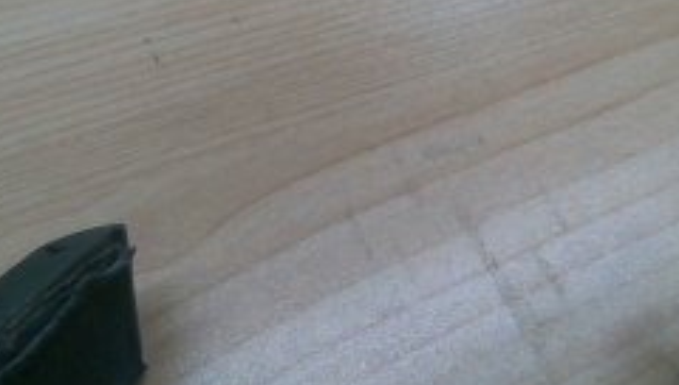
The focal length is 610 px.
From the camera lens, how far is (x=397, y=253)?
10.8 centimetres

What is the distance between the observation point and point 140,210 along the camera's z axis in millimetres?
111

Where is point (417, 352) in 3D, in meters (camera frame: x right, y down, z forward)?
(0.013, 0.026, 0.099)

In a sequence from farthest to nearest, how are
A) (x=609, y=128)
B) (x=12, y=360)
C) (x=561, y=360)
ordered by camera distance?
(x=609, y=128) > (x=561, y=360) > (x=12, y=360)

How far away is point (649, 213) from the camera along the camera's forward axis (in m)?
0.112

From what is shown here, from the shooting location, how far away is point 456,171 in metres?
0.116

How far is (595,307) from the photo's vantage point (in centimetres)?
10.3

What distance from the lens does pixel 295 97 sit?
0.124 meters

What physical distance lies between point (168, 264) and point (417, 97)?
0.058 m

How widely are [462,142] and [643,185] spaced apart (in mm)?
35

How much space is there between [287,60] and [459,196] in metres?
0.046

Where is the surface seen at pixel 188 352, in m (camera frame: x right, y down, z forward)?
(-0.025, 0.026, 0.099)

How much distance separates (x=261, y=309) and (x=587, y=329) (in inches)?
2.16

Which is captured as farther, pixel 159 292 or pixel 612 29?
pixel 612 29

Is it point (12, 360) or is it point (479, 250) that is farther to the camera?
point (479, 250)

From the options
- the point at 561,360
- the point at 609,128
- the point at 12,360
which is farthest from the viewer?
the point at 609,128

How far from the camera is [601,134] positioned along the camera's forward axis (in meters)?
0.121

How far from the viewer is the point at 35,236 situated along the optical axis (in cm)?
10.9

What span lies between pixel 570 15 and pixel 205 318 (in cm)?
10.2

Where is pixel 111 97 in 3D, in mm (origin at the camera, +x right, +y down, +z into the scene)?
(-45, -19, 123)

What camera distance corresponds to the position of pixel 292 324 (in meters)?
0.101

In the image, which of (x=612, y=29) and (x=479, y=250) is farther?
(x=612, y=29)
